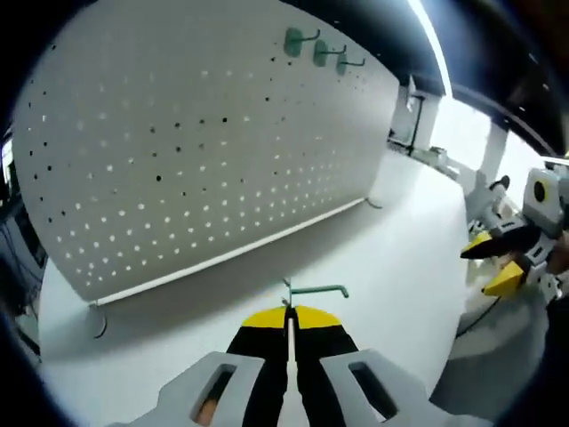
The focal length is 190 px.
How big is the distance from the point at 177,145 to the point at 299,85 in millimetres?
167

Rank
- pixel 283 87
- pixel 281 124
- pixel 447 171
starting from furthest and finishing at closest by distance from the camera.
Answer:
pixel 447 171
pixel 281 124
pixel 283 87

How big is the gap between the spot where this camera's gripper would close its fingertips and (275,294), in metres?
0.14

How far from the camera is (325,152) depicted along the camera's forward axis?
307mm

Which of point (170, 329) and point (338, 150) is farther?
point (338, 150)

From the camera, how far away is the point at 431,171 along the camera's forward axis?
4.109 feet

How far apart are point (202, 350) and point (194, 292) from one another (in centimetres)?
8.6

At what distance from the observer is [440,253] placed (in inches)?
14.08

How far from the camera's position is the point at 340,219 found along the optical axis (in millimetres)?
427

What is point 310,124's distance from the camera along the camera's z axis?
0.828ft

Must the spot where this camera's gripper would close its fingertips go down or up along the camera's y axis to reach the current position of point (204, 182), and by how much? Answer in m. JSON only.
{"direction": "up", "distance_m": 0.091}

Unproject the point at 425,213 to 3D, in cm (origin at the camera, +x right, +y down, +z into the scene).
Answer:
(47.4, -1.4, 52.6)

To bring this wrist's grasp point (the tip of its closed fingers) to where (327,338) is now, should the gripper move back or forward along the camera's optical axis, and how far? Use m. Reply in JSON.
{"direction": "back", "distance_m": 0.058}

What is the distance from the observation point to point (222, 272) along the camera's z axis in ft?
0.86

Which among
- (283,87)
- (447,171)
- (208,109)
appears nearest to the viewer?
(208,109)

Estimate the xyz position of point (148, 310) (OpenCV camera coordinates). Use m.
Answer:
(-0.190, 0.126, 0.181)

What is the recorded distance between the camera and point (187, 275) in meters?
0.25

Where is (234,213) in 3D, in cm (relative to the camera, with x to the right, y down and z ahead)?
(-7.3, -0.7, 25.2)

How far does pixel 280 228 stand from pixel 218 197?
0.467ft

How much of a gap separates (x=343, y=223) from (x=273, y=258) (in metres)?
0.19

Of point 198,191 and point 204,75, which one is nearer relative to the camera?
point 204,75

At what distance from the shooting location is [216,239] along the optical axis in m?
0.26

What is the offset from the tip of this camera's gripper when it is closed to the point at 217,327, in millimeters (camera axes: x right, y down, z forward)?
(-84, 84, 68)

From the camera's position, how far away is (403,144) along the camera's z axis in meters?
1.68

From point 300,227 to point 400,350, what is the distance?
0.946 feet

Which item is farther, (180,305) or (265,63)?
(180,305)

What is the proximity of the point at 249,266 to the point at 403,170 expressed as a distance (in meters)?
1.09
